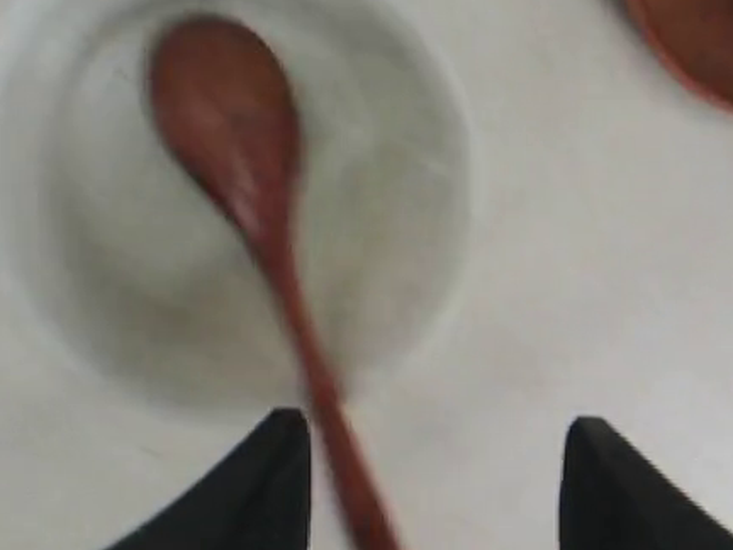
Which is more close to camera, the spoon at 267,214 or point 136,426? spoon at 267,214
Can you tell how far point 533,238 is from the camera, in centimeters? 30.4
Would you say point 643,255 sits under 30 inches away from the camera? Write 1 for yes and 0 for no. 1
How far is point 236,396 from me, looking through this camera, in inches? 10.6
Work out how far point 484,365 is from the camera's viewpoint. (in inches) 12.4
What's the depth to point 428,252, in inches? 10.2
